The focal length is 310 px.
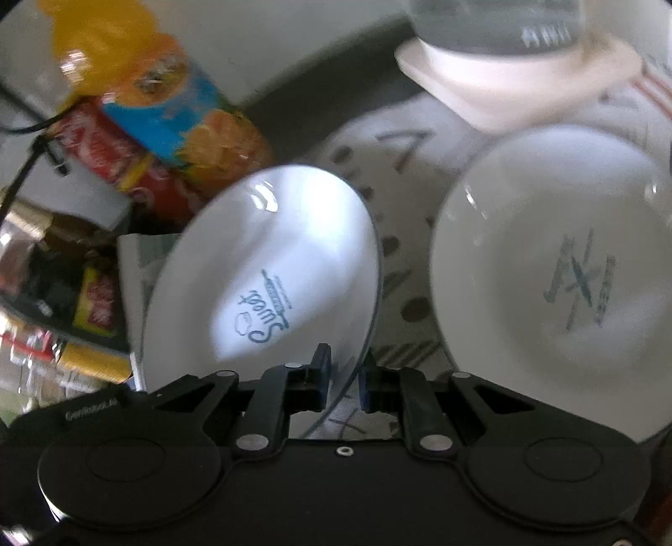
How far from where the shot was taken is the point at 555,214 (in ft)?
0.51

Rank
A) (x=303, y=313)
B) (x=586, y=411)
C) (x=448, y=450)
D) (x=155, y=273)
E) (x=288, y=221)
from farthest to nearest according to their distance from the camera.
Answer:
1. (x=155, y=273)
2. (x=288, y=221)
3. (x=303, y=313)
4. (x=586, y=411)
5. (x=448, y=450)

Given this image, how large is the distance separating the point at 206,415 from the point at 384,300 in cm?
13.9

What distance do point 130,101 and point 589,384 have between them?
13.55 inches

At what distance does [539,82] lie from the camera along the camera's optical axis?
0.523 feet

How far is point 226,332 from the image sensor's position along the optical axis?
22.9 cm

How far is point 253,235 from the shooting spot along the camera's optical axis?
0.796 feet

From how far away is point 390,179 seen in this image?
21.7cm

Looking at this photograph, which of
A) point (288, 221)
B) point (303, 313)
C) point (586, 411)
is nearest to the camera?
point (586, 411)

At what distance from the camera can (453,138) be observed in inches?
8.09

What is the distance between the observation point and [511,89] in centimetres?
17.2

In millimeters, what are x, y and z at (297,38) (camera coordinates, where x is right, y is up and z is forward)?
(-48, 244, 248)

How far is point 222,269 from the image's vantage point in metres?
0.25

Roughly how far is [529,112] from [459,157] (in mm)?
64

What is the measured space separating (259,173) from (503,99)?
0.19 meters

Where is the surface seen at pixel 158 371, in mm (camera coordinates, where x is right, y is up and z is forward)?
(-149, -74, 210)

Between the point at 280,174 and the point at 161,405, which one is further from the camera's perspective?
the point at 280,174

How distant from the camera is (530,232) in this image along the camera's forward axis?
0.16m

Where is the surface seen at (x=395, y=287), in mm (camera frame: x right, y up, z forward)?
(31, -5, 189)

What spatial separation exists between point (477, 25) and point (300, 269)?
0.698 feet

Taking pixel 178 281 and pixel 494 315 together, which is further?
pixel 178 281

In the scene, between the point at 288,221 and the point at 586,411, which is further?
the point at 288,221

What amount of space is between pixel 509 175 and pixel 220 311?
229 mm
